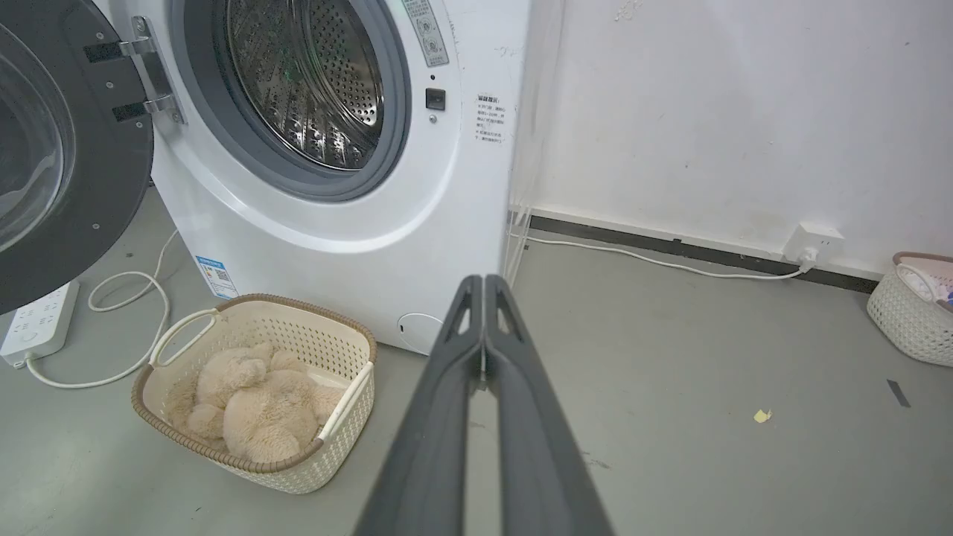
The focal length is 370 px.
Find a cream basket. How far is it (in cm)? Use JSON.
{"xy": [256, 318], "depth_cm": 62.1}
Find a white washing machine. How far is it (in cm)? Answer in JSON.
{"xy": [345, 114], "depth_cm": 51.3}
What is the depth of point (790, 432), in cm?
61.2
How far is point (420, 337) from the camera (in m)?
0.640
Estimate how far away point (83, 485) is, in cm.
50.0
